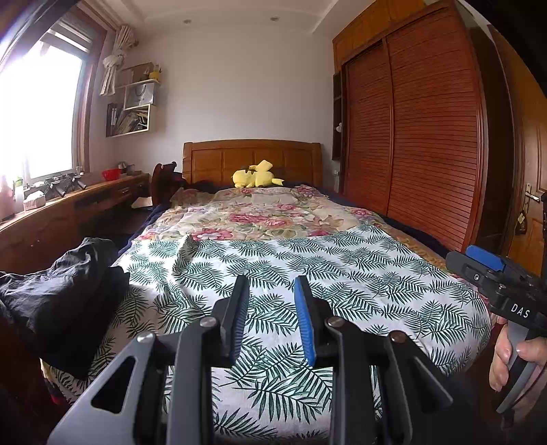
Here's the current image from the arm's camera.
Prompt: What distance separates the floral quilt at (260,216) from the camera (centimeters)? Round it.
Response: Close to 130 cm.

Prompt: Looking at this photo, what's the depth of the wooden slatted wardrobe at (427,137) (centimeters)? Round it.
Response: The camera is 81 cm from the wooden slatted wardrobe at (427,137).

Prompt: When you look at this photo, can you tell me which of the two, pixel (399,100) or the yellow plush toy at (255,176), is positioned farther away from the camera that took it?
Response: The yellow plush toy at (255,176) is further.

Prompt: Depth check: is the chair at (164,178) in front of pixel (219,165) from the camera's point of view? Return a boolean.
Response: true

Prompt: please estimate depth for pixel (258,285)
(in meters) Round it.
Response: Close to 0.60 m.

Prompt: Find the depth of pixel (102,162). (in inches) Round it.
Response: The depth is 59 in.

